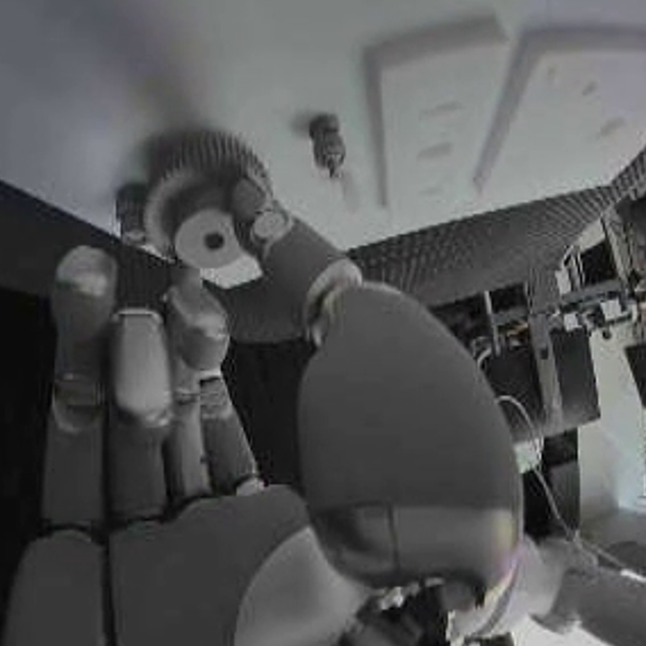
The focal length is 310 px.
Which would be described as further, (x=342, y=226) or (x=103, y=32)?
(x=342, y=226)

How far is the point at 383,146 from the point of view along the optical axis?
0.138 metres

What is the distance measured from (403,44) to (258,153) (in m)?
0.074

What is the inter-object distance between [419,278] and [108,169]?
0.393 m

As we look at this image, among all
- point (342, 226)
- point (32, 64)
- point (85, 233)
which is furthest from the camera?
point (342, 226)

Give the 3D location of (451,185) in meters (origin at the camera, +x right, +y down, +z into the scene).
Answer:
(0.085, -0.070, 0.185)

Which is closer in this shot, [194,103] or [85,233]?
[194,103]

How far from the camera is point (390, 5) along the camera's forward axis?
0.075 m

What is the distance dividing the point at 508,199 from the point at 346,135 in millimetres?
166

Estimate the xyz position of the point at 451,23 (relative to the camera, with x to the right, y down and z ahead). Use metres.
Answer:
(0.048, -0.080, 0.083)

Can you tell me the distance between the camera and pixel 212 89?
0.092 m

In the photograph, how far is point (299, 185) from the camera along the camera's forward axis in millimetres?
162

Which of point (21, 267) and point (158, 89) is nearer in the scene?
point (158, 89)

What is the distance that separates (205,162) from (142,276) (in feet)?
0.522

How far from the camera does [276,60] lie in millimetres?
88

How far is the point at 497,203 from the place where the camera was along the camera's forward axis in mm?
226

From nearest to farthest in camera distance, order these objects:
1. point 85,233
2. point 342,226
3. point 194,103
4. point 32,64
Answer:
1. point 32,64
2. point 194,103
3. point 85,233
4. point 342,226

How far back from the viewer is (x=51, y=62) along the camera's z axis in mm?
55

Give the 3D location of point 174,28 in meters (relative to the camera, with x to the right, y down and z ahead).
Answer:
(-0.041, -0.070, 0.066)

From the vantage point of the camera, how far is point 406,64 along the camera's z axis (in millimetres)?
93

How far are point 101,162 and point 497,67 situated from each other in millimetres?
170

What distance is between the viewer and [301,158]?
0.463ft

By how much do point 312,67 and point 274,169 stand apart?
0.185ft
